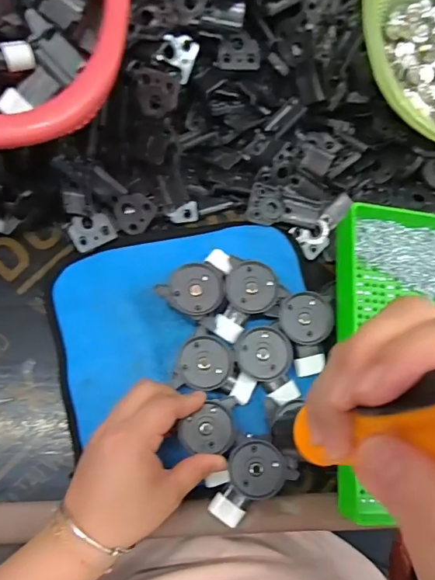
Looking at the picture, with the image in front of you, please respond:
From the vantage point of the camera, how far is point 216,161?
0.39m

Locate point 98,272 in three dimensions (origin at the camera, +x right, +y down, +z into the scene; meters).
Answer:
(-0.100, -0.010, 0.374)

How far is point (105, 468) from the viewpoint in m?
0.26

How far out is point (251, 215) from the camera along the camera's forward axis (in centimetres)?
39.2

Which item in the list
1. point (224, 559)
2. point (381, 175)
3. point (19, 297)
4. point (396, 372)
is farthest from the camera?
point (381, 175)

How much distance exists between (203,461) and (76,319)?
0.15 meters

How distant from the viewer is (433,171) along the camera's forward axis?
41.8cm

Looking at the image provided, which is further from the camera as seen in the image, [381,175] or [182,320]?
[381,175]

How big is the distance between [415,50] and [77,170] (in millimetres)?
284

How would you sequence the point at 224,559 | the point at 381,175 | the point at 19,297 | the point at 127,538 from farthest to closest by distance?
the point at 381,175 → the point at 19,297 → the point at 224,559 → the point at 127,538

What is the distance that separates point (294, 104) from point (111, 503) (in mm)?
347

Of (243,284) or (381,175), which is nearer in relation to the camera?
(243,284)

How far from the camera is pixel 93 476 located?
25.9cm

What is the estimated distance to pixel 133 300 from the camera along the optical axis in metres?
0.37

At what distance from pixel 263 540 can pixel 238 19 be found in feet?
1.39

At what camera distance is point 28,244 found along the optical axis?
379 millimetres

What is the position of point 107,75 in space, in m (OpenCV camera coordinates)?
(-0.061, -0.113, 0.268)

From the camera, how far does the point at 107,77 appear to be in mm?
269

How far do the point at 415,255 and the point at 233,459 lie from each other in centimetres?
22.9

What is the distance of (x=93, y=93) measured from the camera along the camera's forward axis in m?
0.27

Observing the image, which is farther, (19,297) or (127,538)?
(19,297)

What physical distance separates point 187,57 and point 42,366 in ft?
0.90

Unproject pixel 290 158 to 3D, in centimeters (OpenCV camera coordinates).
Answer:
(6.2, -10.5, 39.7)
